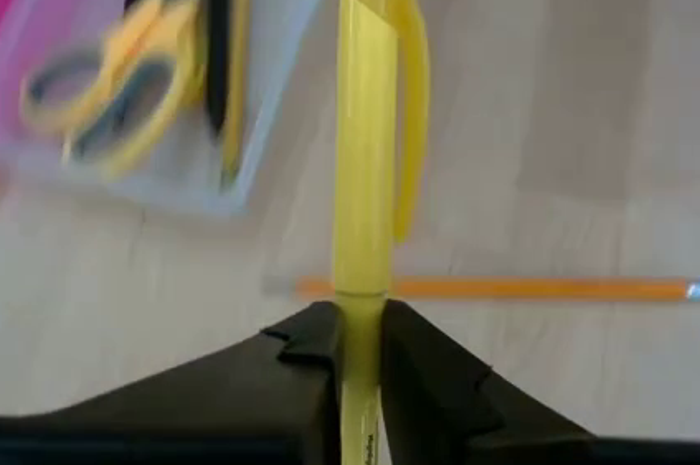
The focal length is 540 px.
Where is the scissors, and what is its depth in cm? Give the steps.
Pixel: (141, 70)
Opposite edges: (119, 22), (199, 98)
Size in pixels = sqrt((199 - 119)**2 + (98 - 22)**2) = 110 px
Physical size ~ 5.3 cm
Depth = focal length * physical size / size in pixels = 540 * 5.3 / 110 = 26.0 cm
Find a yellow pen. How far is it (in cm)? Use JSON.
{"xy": [383, 25], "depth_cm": 9.7}
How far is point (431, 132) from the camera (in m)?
0.251
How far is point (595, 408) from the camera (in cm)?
20.9
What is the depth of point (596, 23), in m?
0.259
